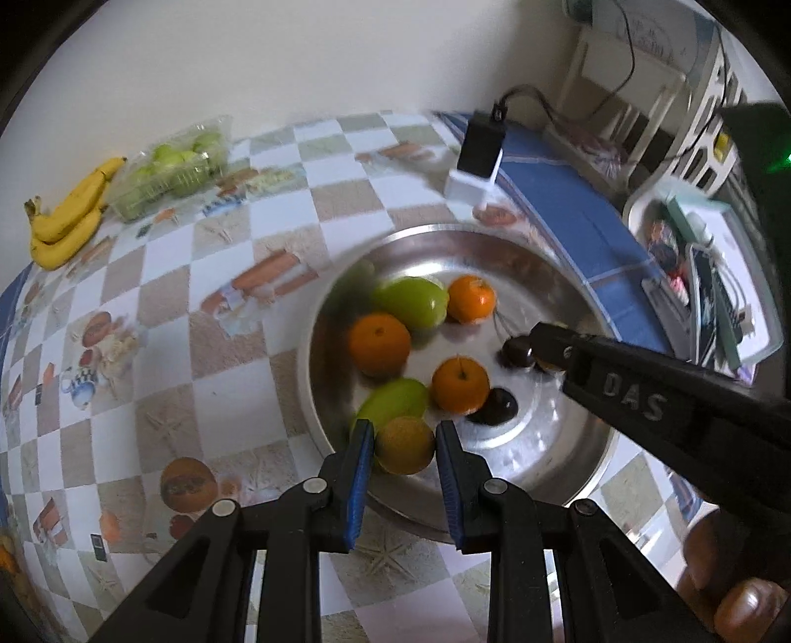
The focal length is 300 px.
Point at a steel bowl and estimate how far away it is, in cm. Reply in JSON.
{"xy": [553, 449], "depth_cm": 19.4}
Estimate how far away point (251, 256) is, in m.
0.239
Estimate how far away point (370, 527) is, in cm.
16.4
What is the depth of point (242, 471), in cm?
16.9
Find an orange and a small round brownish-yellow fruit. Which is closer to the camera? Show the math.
Orange: at (380, 344), depth ≈ 18.3 cm
Small round brownish-yellow fruit: at (405, 440), depth ≈ 11.6 cm
Comparison: 11.6 < 18.3
Answer: small round brownish-yellow fruit
